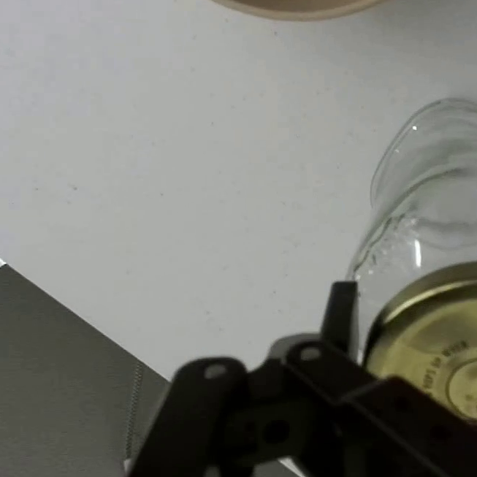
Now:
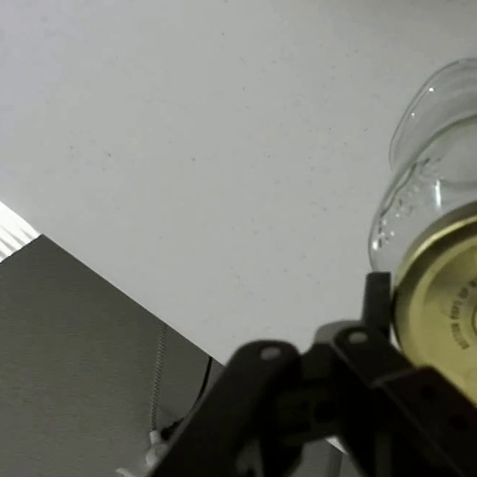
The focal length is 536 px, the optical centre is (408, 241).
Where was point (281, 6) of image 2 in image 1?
[251, 43]
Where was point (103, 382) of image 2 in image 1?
[77, 408]
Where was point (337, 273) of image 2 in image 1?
[309, 309]
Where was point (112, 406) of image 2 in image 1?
[85, 433]
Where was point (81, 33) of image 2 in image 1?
[46, 67]
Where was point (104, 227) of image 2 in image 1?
[70, 261]
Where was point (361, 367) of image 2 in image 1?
on the gripper
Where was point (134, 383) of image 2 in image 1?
[110, 409]
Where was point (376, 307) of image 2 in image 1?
on the gripper
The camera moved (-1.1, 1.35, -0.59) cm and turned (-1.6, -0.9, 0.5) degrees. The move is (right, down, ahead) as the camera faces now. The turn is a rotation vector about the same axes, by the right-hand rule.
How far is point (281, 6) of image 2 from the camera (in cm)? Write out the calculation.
Same point in image 1: (251, 43)
Lens distortion: small
With the camera's turn undone = (251, 43) rotated by (1.6, 0.9, -0.5) degrees = (257, 28)
Shift in x = 257 - 281 = -24 px
Pixels from centre = 257 - 408 = -151 px
Depth = (focal length × move right - pixels from centre × move ahead) / shift = (536 × (-1.1) - (-151) × (-0.59)) / (-24) = (-589.6 - 89.09) / (-24) = -678.69 / (-24) = 28.3 cm
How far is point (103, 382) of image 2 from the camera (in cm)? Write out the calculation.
Same point in image 1: (77, 408)
Lens distortion: small
With the camera's turn undone = (77, 408) rotated by (1.6, 0.9, -0.5) degrees = (93, 393)
Shift in y = 393 - 382 = 11 px
Pixels from centre = 393 - 241 = 152 px
Depth = (focal length × move down - pixels from centre × move ahead) / shift = (536 × 1.35 - 152 × (-0.59)) / 11 = (723.6 - (-89.68)) / 11 = 813.28 / 11 = 73.9 cm
